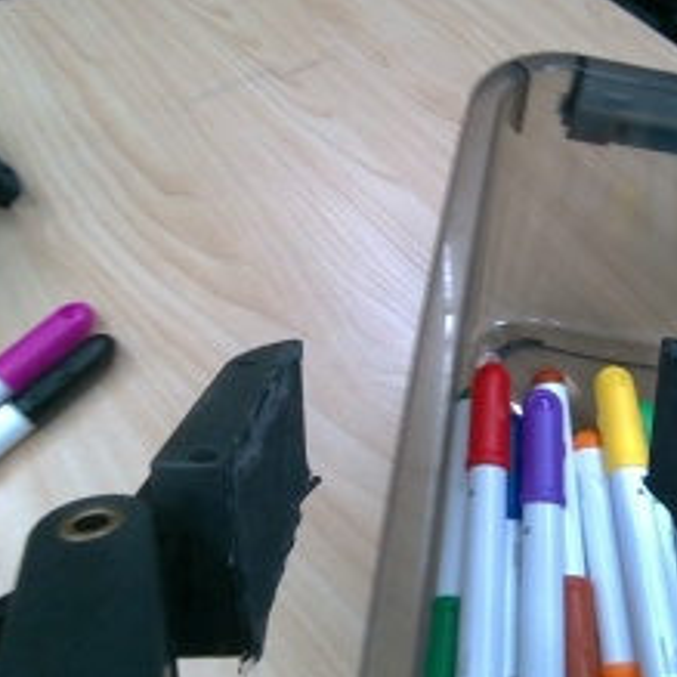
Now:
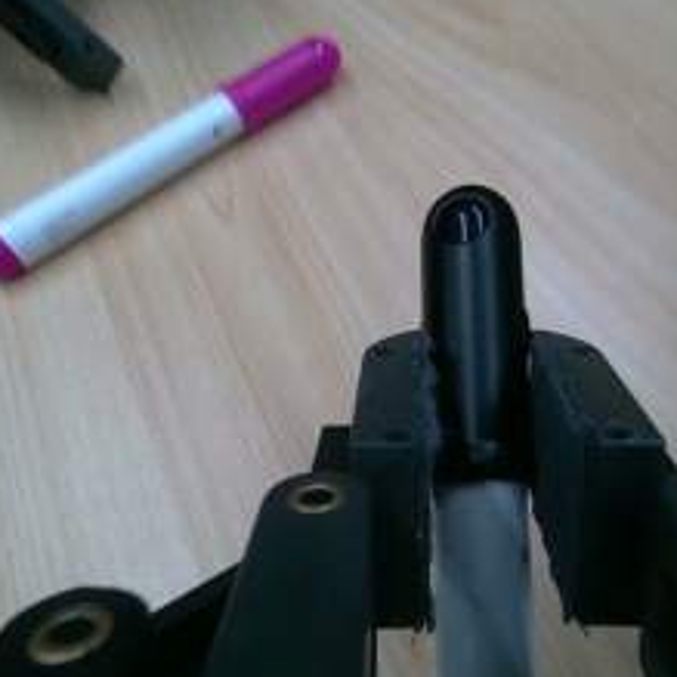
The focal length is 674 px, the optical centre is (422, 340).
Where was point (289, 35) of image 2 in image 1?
[56, 292]
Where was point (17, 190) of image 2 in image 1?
out of view
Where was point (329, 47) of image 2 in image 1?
[89, 312]
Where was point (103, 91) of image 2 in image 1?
out of view
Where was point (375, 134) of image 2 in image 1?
[128, 384]
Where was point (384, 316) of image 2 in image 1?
hidden
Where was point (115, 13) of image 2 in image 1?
out of view
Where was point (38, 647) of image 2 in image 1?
on the gripper
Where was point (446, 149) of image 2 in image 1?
[185, 394]
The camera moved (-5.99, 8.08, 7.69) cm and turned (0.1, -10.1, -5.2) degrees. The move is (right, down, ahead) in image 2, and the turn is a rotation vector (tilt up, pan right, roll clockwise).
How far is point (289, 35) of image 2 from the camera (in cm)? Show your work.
Match in image 1: (56, 292)
Lens distortion: small
With the camera's turn undone = (56, 292) rotated by (-0.1, 10.1, 5.2) degrees = (203, 271)
Parallax in y = 271 - 35 = 236 px
Pixels from centre = 271 - 340 = -69 px
Depth = (focal length * move down - pixels from centre * move ahead) / parallax = (674 * 8.08 - (-69) * 7.69) / 236 = (5445.92 - (-530.61)) / 236 = 5976.53 / 236 = 25.3 cm
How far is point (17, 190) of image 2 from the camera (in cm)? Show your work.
Match in image 1: out of view, so can't triangulate
Depth by eye ~ 21.8 cm
